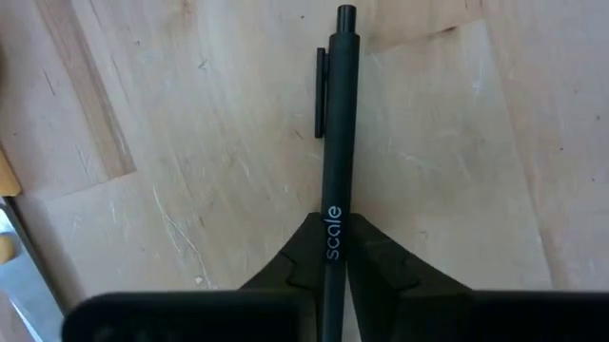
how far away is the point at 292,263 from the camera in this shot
6.9 centimeters
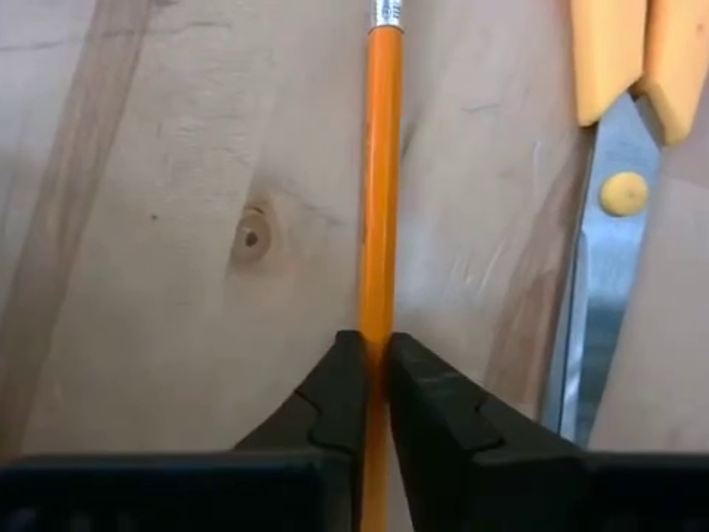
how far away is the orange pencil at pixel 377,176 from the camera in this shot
9.7 centimeters
